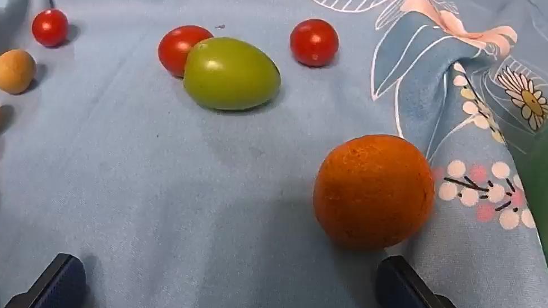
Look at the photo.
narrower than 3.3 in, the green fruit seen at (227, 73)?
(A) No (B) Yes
B
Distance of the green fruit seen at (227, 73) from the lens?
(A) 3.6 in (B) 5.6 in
B
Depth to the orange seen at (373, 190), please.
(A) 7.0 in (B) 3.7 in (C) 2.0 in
B
